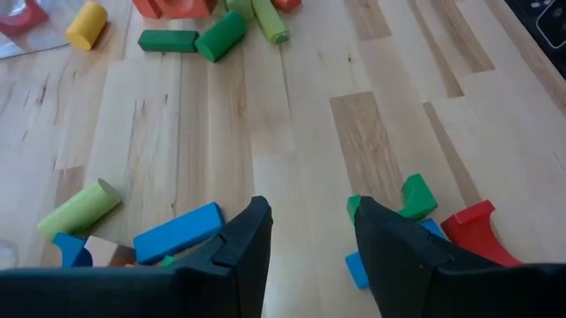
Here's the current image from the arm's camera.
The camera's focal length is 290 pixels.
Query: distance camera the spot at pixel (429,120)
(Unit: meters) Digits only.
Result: 0.280
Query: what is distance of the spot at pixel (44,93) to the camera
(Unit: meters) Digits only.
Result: 0.354
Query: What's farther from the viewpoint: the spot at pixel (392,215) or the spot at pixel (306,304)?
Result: spot at pixel (306,304)
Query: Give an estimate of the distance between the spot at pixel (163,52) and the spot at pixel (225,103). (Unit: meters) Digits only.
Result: 0.127
